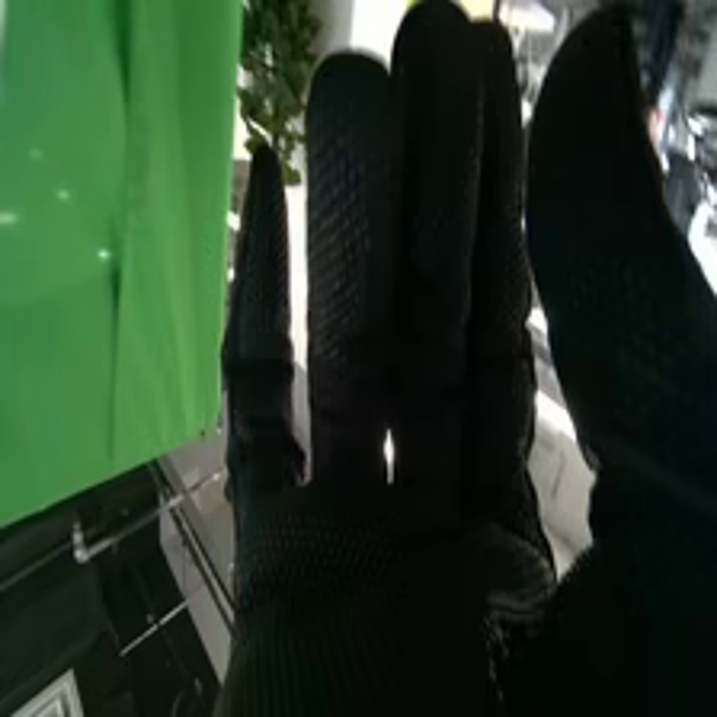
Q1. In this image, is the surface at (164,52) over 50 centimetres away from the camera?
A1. Yes.

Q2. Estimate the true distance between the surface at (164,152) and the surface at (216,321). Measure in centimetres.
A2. I get 41.8 centimetres.

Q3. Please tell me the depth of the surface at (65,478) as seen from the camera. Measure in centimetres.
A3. Estimated at 117.5 centimetres.

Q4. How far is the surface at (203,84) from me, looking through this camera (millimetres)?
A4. Depth: 1243 millimetres.

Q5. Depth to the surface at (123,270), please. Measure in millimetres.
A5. I'd estimate 1172 millimetres.

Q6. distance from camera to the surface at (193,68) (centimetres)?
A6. Roughly 121.1 centimetres from the viewpoint.

